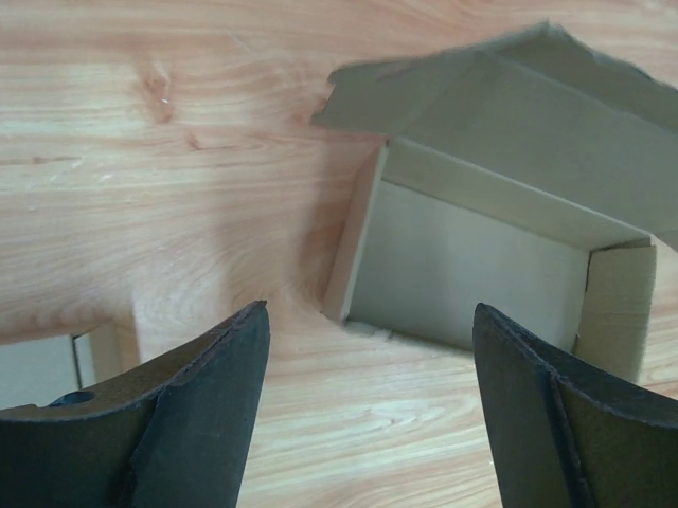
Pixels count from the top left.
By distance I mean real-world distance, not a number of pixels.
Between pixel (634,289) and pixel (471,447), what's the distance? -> From pixel (634,289) to pixel (471,447) it is 14.5 cm.
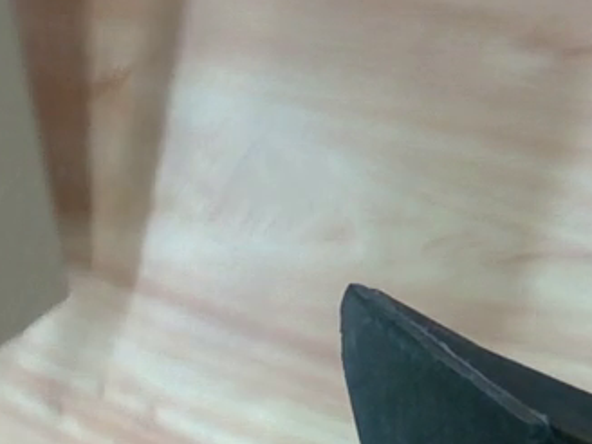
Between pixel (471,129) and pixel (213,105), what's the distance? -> From pixel (471,129) to pixel (213,105) it is 9.2 cm.
